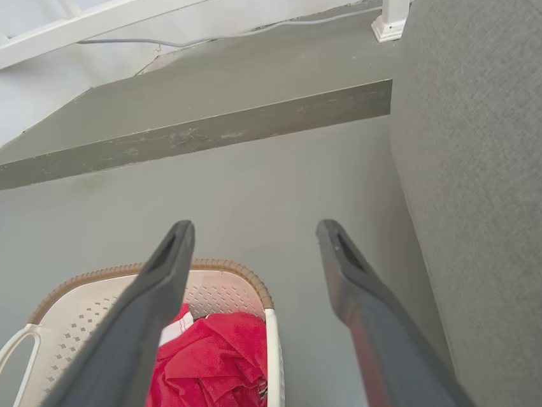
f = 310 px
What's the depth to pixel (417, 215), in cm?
29.7 centimetres.
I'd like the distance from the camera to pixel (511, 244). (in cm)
15.9 centimetres.
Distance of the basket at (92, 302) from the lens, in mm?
358 millimetres.
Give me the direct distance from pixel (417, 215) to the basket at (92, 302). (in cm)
37.3 centimetres.
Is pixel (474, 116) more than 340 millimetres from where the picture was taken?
No.
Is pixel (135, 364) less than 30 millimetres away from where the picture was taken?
No.
